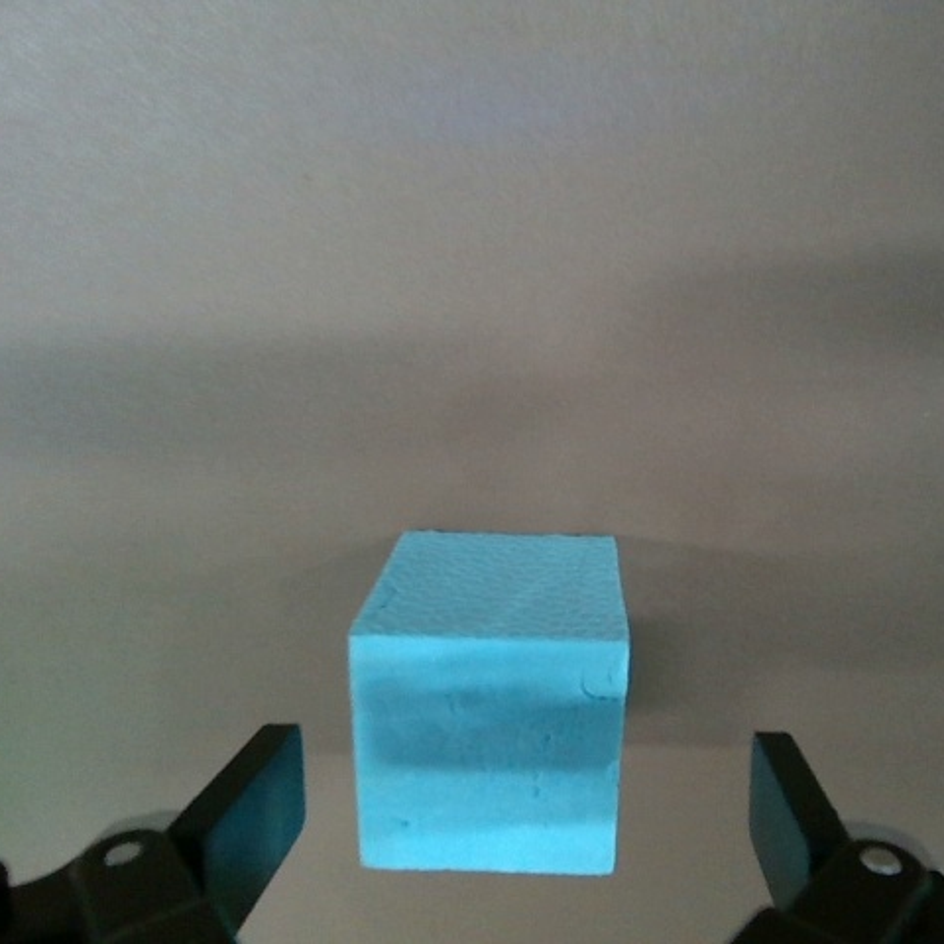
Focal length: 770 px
* **the light blue block seen at (492, 699) in-plane fingertip correction:** 0.7 centimetres left, then 1.7 centimetres up.
